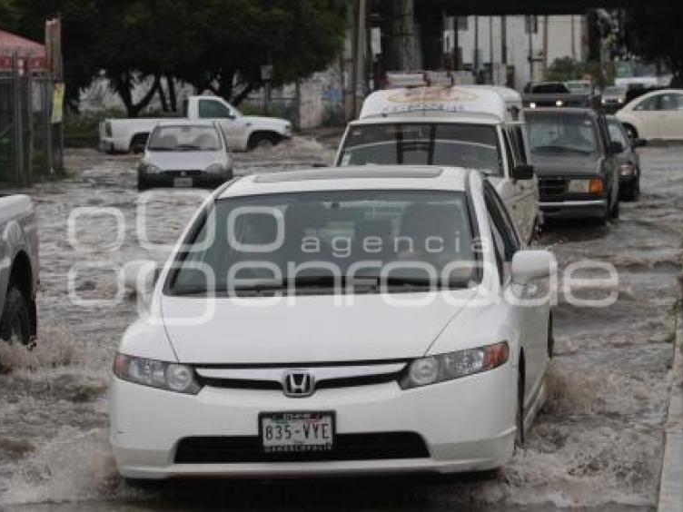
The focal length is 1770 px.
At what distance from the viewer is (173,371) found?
7.65 metres

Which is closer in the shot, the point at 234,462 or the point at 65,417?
the point at 234,462

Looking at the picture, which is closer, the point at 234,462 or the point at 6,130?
the point at 234,462

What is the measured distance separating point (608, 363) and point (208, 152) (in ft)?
74.8

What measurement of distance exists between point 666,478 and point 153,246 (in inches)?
579

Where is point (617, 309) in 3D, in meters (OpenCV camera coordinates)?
(2.41, 0.46, 15.51)

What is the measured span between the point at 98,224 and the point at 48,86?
37.0ft

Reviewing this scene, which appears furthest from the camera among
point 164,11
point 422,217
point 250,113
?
point 250,113

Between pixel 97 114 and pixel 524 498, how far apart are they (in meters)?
59.1

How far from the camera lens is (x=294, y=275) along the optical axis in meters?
8.47

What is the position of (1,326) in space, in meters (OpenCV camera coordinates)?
(-2.29, 0.47, 11.92)

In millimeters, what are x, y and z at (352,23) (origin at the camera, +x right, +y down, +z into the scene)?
(408, -8377, 63663)

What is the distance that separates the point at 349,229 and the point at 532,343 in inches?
45.0

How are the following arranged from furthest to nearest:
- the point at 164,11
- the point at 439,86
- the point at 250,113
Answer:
1. the point at 250,113
2. the point at 164,11
3. the point at 439,86

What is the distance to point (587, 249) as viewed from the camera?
70.1 ft

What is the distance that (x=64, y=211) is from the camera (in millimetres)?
29020

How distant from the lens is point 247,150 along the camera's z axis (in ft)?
162

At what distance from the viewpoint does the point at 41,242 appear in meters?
23.6

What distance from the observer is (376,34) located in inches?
2178

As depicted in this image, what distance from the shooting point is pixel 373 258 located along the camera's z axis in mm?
8666

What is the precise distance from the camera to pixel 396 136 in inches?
682

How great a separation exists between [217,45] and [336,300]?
48.6m

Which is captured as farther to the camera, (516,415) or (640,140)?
(640,140)
